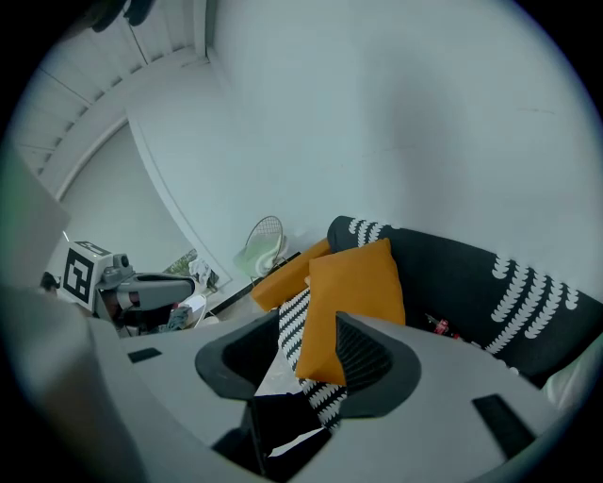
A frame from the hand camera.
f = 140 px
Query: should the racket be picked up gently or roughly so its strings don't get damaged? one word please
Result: gently
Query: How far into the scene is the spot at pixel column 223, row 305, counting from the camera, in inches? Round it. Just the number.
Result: 59
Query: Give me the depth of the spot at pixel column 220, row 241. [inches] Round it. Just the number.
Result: 54
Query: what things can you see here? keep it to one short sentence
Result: there's an orange pillow, a black and white patterned cover, a racket by the wall and a white cube with a black marker on it.
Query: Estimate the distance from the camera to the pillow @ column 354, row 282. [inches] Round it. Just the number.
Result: 19
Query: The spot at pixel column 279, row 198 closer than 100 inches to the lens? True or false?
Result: True
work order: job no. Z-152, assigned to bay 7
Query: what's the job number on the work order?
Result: it's Z-152
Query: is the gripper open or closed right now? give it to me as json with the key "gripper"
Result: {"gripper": "open"}
